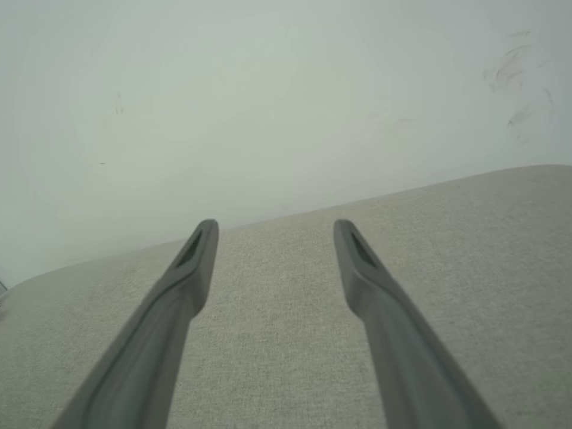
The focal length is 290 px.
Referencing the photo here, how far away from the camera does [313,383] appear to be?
0.738 ft

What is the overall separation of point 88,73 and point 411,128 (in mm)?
660

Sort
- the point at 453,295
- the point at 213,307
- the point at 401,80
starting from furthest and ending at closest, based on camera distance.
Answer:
the point at 401,80 → the point at 213,307 → the point at 453,295

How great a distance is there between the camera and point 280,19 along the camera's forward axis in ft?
1.651

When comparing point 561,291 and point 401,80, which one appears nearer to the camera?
point 561,291

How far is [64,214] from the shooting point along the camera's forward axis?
0.735m

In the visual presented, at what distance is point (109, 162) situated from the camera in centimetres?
65.4

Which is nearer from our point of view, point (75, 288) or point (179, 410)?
point (179, 410)

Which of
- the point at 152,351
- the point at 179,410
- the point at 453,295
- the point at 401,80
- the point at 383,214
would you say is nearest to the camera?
the point at 152,351

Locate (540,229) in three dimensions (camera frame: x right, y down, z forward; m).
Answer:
(0.263, 0.015, 0.303)

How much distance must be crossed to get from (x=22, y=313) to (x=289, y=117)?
0.582 metres

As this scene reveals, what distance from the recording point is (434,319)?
24.4 cm

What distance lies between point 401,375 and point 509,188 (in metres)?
0.430

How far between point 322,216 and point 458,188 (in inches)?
7.79

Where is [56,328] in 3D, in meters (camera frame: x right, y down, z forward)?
(-0.316, 0.156, 0.377)

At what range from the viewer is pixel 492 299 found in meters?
0.247

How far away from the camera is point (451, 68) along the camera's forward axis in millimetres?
515

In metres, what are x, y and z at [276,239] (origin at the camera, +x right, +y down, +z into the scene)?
(-0.014, 0.036, 0.422)

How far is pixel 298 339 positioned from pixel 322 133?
43.1 centimetres

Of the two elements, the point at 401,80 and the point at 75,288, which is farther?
the point at 401,80

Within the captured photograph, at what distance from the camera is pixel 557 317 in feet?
0.722

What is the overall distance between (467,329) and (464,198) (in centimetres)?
21.9

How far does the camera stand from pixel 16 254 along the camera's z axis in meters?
0.822
